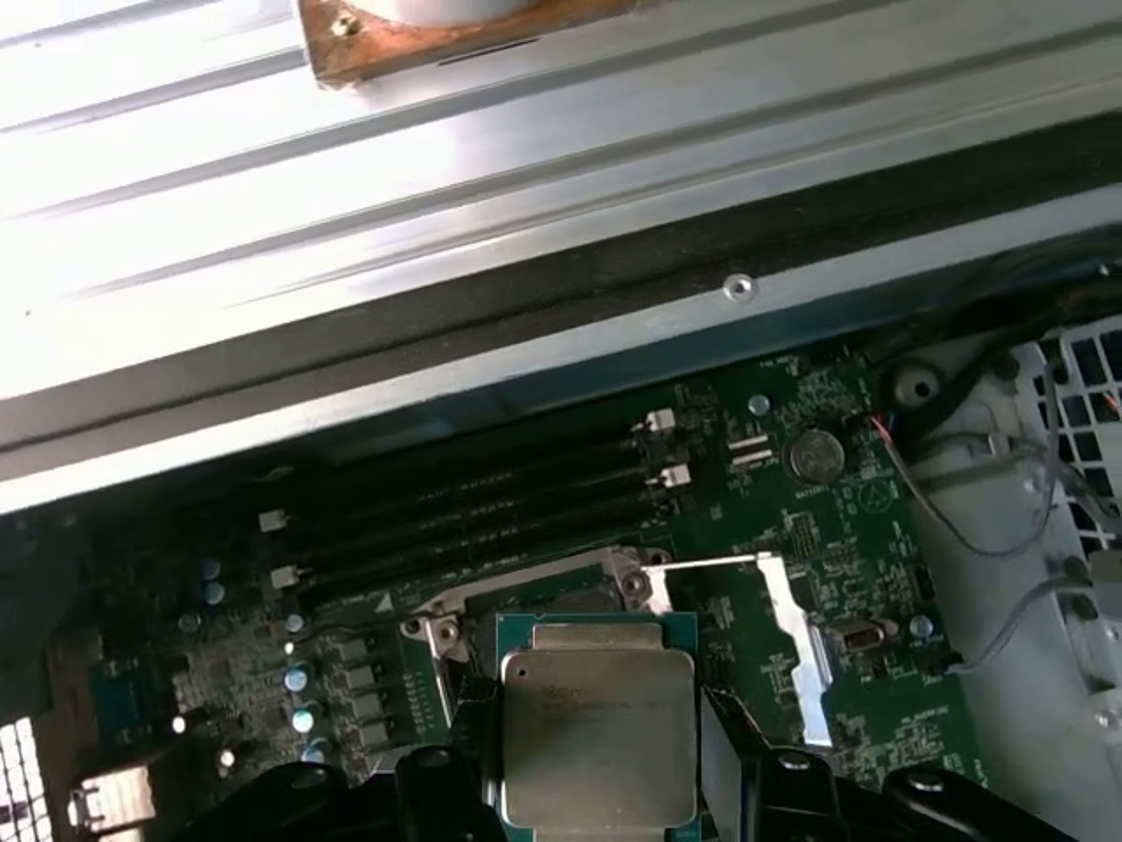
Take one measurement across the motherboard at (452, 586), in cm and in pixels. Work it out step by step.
Real size ≈ 30.6 cm
Edge pixels: (97, 604), (923, 564)
Size in the image = √((923 - 97)² + (604 - 564)²) = 827 px
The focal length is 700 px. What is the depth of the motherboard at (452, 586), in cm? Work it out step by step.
Distance from the camera = focal length · real size / size in the image = 700 · 30.6 / 827 = 25.9 cm
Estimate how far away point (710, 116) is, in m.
0.29
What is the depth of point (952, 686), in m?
0.25
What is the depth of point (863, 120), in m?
0.29
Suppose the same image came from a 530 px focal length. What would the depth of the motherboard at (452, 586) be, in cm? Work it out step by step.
Distance from the camera = focal length · real size / size in the image = 530 · 30.6 / 827 = 19.6 cm
